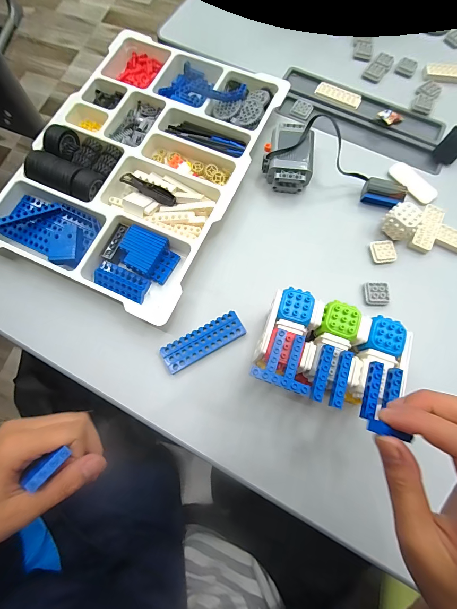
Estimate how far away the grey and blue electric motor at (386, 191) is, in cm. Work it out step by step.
Edges: (362, 189), (405, 197)
Real size ≈ 5.5 cm
Size in the image = sqrt((405 - 362)^2 + (197 - 189)^2) = 44 px
Focal length ≈ 300 px
Depth = focal length * real size / size in the image = 300 * 5.5 / 44 = 37.5 cm
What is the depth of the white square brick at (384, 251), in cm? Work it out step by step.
Edges: (369, 252), (396, 252)
Real size ≈ 3.3 cm
Size in the image = 396 - 369 = 27 px
Depth = focal length * real size / size in the image = 300 * 3.3 / 27 = 36.7 cm
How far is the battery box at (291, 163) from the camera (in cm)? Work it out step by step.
Edges: (287, 123), (287, 193)
Real size ≈ 9.3 cm
Size in the image = 193 - 123 = 70 px
Depth = focal length * real size / size in the image = 300 * 9.3 / 70 = 39.9 cm
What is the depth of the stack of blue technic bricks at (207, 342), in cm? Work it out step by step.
Edges: (164, 363), (240, 320)
Real size ≈ 9.9 cm
Size in the image = sqrt((240 - 164)^2 + (363 - 320)^2) = 87 px
Depth = focal length * real size / size in the image = 300 * 9.9 / 87 = 34.1 cm
